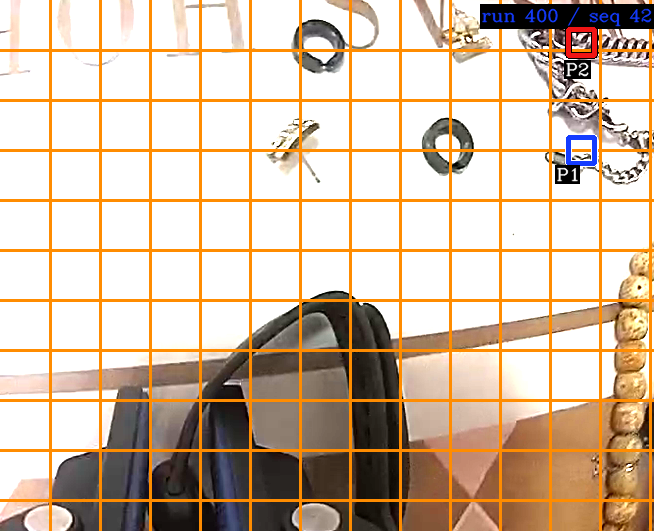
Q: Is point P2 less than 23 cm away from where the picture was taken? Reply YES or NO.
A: YES
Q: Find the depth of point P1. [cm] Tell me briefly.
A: Somewhere near 16 cm.
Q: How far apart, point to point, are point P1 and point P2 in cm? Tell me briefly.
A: Best guess: 3 cm.
